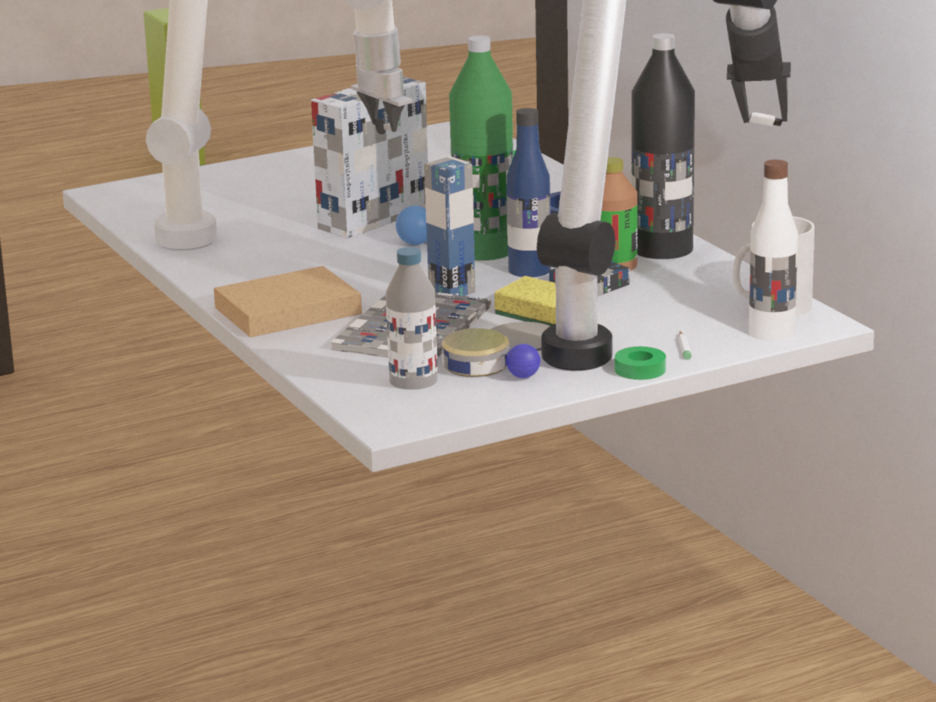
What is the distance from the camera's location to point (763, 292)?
10.081ft

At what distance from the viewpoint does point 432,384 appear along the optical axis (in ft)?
9.809

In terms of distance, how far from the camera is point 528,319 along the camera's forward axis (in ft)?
10.412

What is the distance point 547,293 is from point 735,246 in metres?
0.645

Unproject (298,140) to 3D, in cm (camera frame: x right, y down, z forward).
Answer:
(-42.3, -52.7, 599.8)

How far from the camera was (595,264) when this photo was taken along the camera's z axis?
297.4 cm

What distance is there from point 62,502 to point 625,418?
3.223 ft

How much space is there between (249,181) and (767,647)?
1.072 metres

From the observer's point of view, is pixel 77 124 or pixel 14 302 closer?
pixel 14 302

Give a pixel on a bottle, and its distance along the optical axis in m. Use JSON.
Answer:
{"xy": [483, 143], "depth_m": 3.331}

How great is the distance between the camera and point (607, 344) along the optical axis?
302.5 centimetres

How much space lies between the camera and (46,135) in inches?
239.70

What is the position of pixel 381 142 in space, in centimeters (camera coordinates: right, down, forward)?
(-12.6, -30.3, 349.5)

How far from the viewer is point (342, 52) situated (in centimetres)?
671.5

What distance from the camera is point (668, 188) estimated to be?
10.966 feet

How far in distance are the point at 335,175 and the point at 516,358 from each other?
0.613 meters

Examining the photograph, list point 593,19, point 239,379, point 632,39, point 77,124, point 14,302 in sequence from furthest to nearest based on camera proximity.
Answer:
point 77,124
point 14,302
point 239,379
point 632,39
point 593,19

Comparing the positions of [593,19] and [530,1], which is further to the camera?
[530,1]
